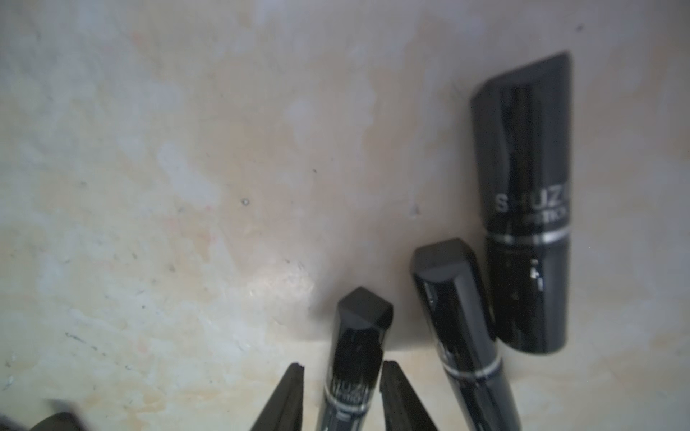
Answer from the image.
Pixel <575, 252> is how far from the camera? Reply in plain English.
Around 79 mm.
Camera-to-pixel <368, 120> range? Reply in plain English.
71 mm or so.
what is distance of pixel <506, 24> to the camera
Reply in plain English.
60 mm, roughly.
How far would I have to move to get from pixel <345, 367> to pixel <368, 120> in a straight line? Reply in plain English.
Just about 74 mm.
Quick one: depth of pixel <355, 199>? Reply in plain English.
80 mm from the camera.
